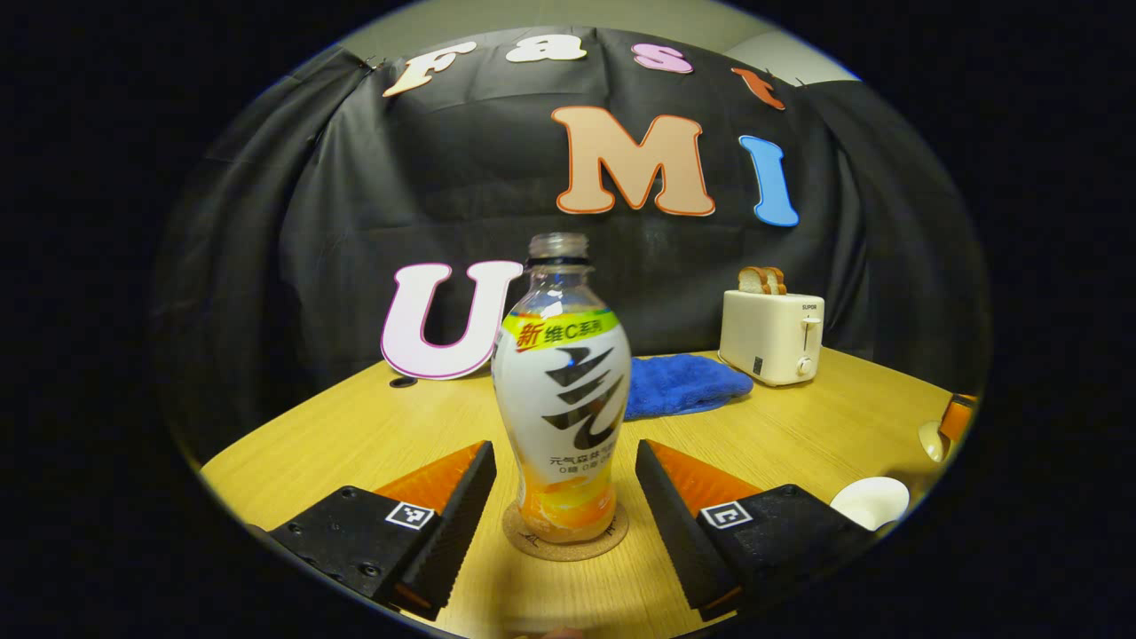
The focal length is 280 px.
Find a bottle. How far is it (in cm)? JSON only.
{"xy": [562, 349], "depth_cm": 9.7}
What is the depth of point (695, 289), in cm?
57.7
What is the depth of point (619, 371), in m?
0.106
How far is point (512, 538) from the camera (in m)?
0.135
